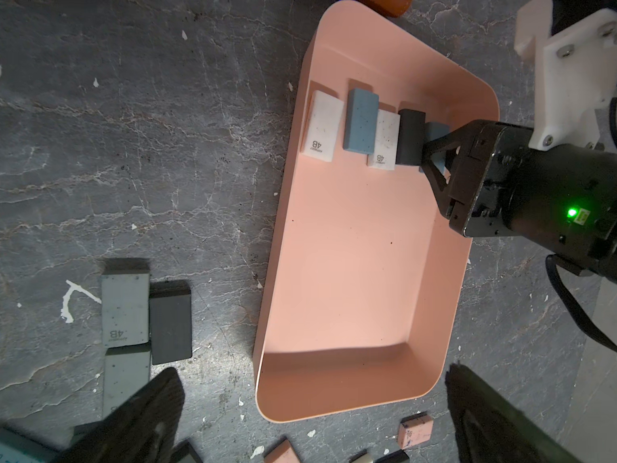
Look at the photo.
Prompt: Right or left: which way to slide the gripper toward the pink eraser at pixel x=414, y=431?
Response: Right.

Prompt: In the image from the wrist camera, what shift lines the gripper up on the blue eraser at pixel x=363, y=102?
Response: 38 mm to the right and 77 mm up.

Prompt: Sighting down the gripper, is the white eraser at pixel x=317, y=147 within 20 mm of that line? Reply YES or NO.
Response: NO.

